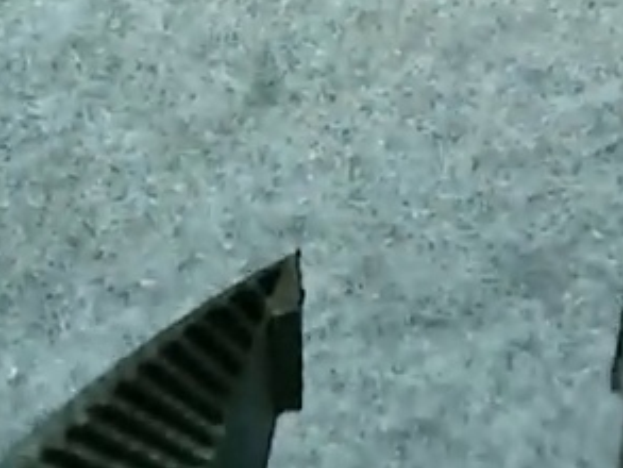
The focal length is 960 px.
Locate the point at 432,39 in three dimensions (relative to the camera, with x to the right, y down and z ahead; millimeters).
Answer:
(23, -37, 180)

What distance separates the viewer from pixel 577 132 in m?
0.168

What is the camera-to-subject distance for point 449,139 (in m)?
0.174

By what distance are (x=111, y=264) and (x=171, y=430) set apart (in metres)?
0.095

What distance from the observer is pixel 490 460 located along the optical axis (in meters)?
0.162

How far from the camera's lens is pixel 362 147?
17.9cm

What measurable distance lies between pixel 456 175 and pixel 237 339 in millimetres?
72

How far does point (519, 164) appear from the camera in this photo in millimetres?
170

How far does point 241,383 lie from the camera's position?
106 mm

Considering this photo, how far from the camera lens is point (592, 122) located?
16.8 centimetres

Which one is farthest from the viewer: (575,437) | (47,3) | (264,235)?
(47,3)

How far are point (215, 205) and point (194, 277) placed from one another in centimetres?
1.4

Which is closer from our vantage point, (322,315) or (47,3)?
(322,315)

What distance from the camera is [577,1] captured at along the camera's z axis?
0.173 meters

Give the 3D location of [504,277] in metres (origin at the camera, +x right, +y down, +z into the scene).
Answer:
(0.034, 0.008, 0.167)

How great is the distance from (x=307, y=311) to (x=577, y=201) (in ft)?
0.170

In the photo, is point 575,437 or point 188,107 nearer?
point 575,437

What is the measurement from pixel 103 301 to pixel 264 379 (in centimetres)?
7.9

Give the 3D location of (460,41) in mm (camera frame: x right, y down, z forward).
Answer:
(28, -36, 178)

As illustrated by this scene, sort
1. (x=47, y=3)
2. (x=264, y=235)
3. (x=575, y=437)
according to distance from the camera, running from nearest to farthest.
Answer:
(x=575, y=437), (x=264, y=235), (x=47, y=3)

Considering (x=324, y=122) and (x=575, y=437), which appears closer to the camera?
(x=575, y=437)

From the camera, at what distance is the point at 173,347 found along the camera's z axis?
10.9 cm
